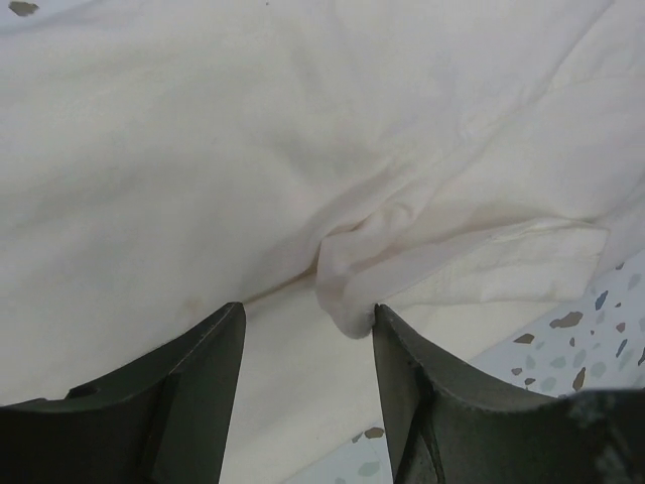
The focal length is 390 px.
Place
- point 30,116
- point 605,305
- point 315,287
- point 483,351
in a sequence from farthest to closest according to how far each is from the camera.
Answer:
point 605,305 → point 483,351 → point 315,287 → point 30,116

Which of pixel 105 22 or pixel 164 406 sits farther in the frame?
pixel 105 22

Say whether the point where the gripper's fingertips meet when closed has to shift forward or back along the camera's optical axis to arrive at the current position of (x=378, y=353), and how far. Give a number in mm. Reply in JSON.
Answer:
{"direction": "back", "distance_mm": 20}

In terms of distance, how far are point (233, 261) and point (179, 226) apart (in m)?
0.028

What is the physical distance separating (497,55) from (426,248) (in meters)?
0.108

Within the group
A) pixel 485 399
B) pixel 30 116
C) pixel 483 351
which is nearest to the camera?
pixel 485 399

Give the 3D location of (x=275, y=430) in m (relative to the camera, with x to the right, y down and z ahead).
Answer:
(-0.029, 0.101, 0.213)

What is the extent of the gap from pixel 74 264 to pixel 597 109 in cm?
29.3

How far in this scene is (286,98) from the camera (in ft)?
0.562

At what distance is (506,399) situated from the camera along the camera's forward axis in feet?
0.208

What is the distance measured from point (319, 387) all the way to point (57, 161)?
0.163 metres

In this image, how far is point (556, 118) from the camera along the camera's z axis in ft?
0.747

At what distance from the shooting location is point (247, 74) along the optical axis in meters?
0.163

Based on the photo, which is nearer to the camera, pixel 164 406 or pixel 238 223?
pixel 164 406

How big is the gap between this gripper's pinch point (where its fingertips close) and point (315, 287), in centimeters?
5.1

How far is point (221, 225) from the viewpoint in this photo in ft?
0.576

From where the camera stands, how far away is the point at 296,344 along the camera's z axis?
0.671ft

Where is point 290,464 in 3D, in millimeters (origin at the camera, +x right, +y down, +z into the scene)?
(-22, 125, 223)

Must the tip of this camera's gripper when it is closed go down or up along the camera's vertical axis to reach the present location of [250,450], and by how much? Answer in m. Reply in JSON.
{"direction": "down", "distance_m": 0.086}

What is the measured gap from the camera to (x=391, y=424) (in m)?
0.105

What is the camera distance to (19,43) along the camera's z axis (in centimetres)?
13.6

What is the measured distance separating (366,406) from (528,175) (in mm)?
166

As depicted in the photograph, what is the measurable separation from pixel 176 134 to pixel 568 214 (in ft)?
0.753

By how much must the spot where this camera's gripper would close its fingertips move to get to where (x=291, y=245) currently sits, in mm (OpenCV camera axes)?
(-10, -24, 42)

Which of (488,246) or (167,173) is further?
(488,246)

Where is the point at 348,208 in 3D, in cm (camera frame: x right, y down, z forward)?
(0.9, -1.8, 19.5)

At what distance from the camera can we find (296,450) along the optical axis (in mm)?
222
